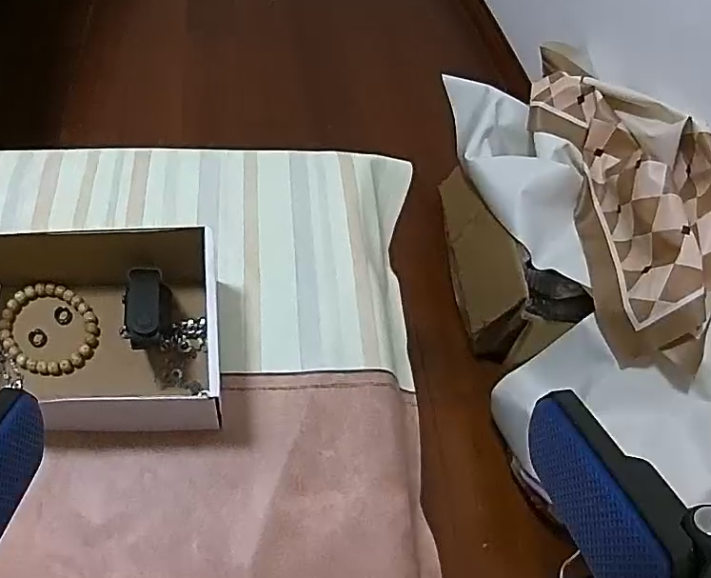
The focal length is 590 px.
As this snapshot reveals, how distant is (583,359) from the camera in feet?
2.416

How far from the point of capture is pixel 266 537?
0.345 m

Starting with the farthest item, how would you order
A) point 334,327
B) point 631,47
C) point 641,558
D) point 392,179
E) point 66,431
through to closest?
point 631,47, point 392,179, point 334,327, point 66,431, point 641,558

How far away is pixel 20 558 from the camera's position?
304mm

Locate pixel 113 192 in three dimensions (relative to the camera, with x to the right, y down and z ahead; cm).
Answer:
(-19.8, -7.7, 44.9)

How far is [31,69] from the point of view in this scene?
1094 millimetres

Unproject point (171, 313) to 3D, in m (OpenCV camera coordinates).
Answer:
(-0.128, 0.019, 0.397)

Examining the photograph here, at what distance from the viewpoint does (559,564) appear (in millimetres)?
764

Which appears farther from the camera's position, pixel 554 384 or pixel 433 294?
pixel 433 294

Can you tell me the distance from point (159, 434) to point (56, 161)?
0.261m

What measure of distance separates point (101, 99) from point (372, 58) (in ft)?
1.993

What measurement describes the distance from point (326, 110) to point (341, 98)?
1.98 inches

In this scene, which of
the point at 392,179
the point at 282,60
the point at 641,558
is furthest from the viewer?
the point at 282,60

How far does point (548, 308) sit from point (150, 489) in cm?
59.9

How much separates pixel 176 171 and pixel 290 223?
109mm

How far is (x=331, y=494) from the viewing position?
1.201 ft

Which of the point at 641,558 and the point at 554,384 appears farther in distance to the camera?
the point at 554,384

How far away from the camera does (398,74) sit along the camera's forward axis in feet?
4.070

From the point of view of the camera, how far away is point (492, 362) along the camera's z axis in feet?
3.005

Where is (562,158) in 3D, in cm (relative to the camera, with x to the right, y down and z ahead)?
(31.4, -18.7, 82.6)

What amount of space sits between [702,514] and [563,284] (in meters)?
0.739

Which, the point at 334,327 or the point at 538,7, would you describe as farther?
the point at 538,7

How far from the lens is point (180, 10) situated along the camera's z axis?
4.120 ft
